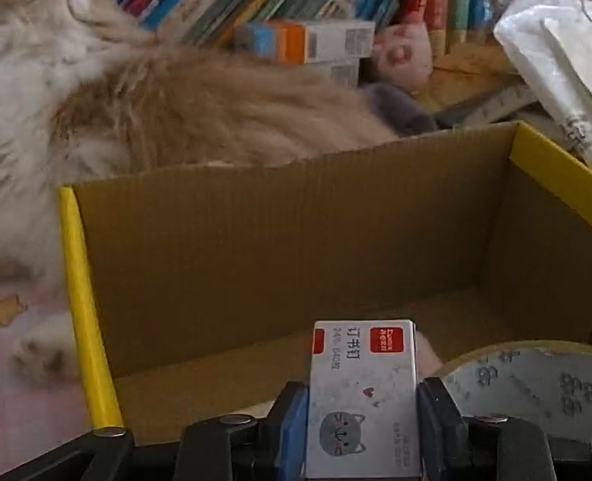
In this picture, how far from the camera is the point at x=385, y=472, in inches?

4.6 in

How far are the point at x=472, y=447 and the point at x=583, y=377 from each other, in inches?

4.5 in

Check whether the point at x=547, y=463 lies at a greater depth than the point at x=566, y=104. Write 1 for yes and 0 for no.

0

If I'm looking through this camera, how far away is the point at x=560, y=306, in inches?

11.3 in

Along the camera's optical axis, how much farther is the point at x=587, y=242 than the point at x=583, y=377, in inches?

2.9 in

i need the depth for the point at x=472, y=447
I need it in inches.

3.8 in

